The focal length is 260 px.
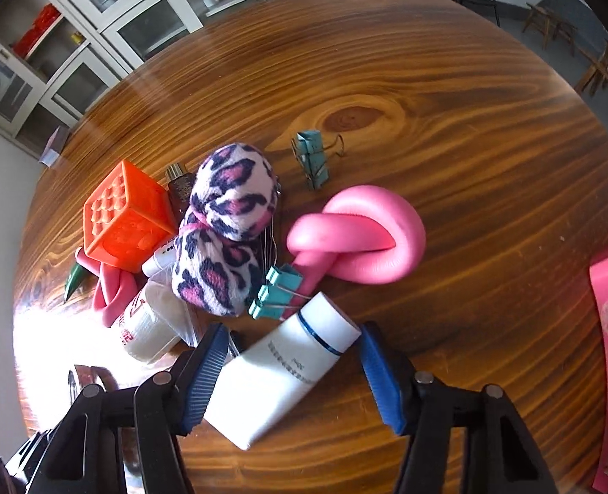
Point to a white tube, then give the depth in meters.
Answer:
(285,377), 0.103 meters

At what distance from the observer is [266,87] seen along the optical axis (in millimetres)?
207

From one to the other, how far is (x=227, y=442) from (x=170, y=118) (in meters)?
0.301

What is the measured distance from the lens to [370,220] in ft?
0.343

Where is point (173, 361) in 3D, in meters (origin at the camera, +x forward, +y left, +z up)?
(0.140, 0.084, -0.073)

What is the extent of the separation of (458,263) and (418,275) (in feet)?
0.082

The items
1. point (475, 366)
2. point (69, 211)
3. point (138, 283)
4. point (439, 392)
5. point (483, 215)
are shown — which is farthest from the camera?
point (69, 211)

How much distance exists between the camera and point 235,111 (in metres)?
0.205

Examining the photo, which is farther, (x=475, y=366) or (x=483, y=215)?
(x=483, y=215)

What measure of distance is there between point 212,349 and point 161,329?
0.044 meters

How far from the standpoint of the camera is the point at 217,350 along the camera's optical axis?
10.0 cm

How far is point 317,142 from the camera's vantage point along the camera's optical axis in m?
0.136

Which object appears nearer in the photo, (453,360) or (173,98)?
(453,360)

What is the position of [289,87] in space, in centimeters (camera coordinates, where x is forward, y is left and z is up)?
(19.9, 1.1, 14.1)

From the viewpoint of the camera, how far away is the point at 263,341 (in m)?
0.111

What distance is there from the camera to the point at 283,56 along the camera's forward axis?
0.224m

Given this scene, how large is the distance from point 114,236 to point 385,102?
0.696ft

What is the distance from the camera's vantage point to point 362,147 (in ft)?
0.526
